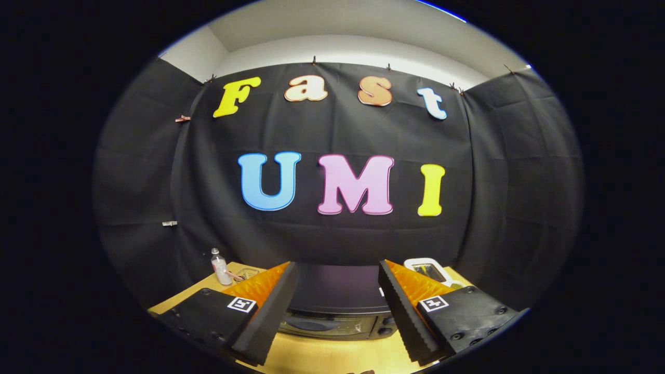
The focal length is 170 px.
The camera is separated from the point at <398, 91> by 79.9 cm.
Looking through the camera, the point at <257, 159> is about 77.7 cm away.
The point at <474, 164> is at a depth of 79.8 cm.
